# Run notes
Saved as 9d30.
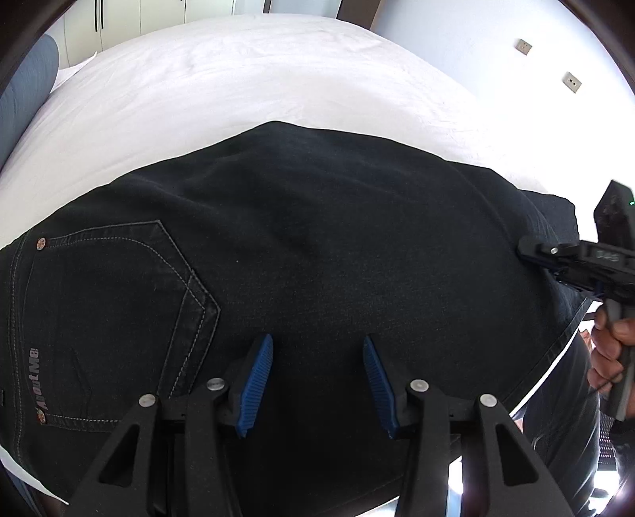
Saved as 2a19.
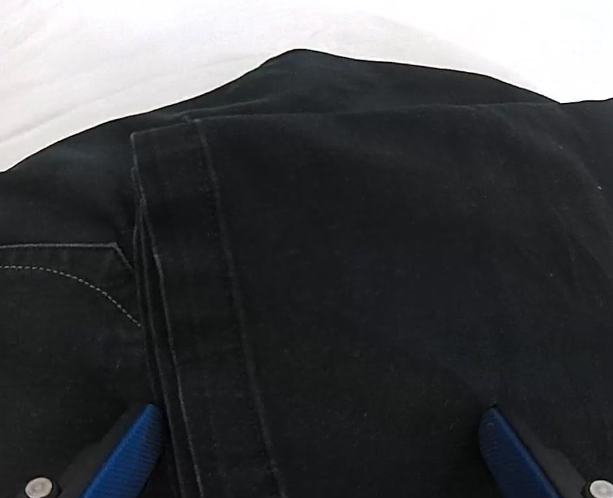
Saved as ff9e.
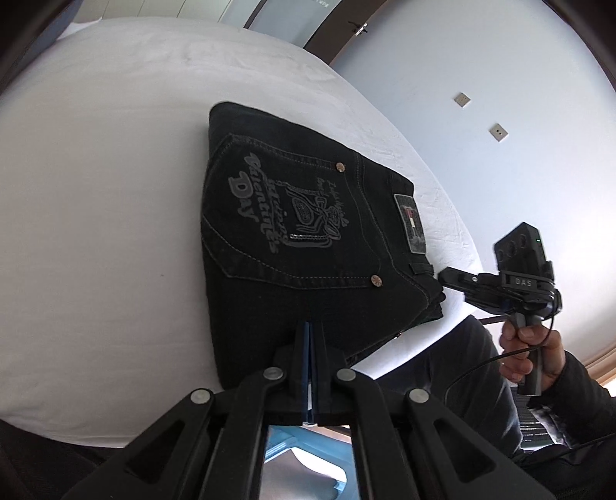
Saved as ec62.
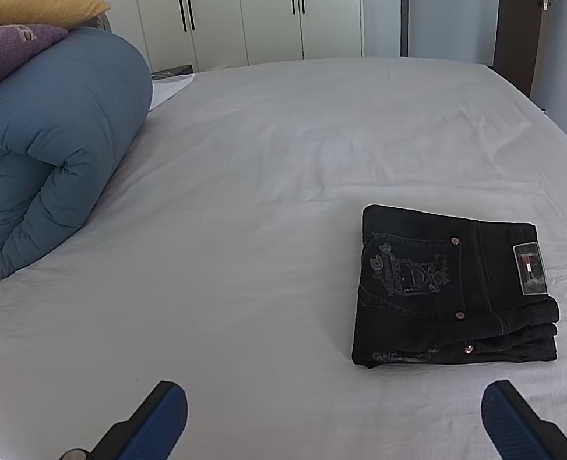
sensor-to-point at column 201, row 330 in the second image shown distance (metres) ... 0.11
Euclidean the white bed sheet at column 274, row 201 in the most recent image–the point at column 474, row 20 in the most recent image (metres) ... 3.26
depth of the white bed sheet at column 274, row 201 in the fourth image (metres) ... 0.66
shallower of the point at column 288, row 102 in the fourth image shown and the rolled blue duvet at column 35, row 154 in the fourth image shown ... rolled blue duvet at column 35, row 154 in the fourth image shown
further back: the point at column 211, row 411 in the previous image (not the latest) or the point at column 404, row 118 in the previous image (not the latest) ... point at column 404, row 118 in the previous image (not the latest)
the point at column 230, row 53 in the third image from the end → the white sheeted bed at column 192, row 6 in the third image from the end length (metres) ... 0.09
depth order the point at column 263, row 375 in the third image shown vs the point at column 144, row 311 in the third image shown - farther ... point at column 144, row 311 in the third image shown
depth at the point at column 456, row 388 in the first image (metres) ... 0.12
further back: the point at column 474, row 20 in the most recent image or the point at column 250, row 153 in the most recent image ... point at column 474, row 20 in the most recent image
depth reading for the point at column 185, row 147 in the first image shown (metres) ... 0.18
